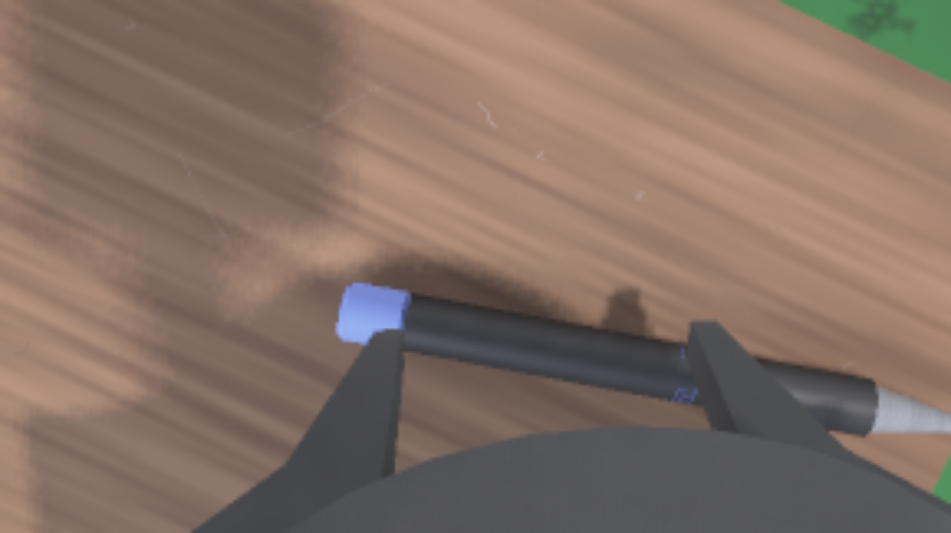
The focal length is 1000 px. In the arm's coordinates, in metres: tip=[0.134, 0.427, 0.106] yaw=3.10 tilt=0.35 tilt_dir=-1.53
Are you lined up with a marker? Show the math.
Marker: pixel (616, 360)
Where the gripper would land: (538, 297)
Gap right in the picture ≈ 0.015 m
Gap up in the picture ≈ -0.010 m
Picture right, in the arm's axes = (cos(yaw), sin(yaw)) = (cos(3.10), sin(3.10)) = (-0.999, 0.042)
Picture up, in the arm's axes = (-sin(yaw), cos(yaw)) = (-0.042, -0.999)
Move = gap right · picture right + gap up · picture up = 0.015 · (-0.999, 0.042) + (-0.010) · (-0.042, -0.999) = (-0.015, 0.011) m
Target = tip + move = (0.134, 0.427) + (-0.015, 0.011) = (0.119, 0.438) m
Distance to move = √((-0.015)² + 0.011²) = 0.019 m
Lined up (within 0.02 m)? 0.019 < 0.02, so yes
